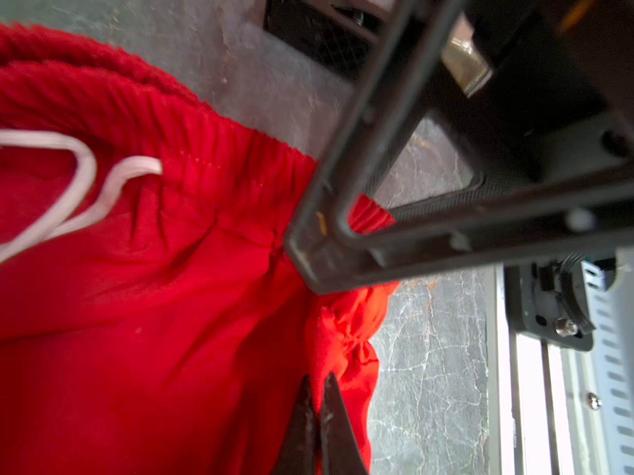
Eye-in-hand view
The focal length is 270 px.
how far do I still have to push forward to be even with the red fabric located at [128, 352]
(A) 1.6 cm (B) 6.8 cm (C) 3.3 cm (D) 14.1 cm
(A)
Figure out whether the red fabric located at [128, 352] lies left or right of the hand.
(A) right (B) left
(B)
